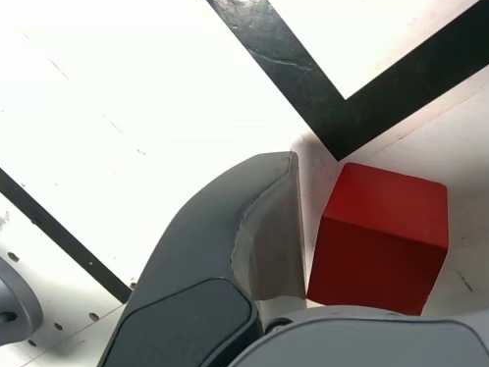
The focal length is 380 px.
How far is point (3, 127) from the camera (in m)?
0.206
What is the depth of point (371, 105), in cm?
14.0
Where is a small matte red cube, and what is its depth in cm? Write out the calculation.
Location: (381, 239)
Edges: (318, 230), (445, 253)
Size in the image = √((445 − 318)² + (253 − 230)²) = 129 px
True size ≈ 3.9 cm
Distance from the camera = focal length × true size / size in the image = 380 × 3.9 / 129 = 11.5 cm
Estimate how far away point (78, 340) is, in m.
0.305
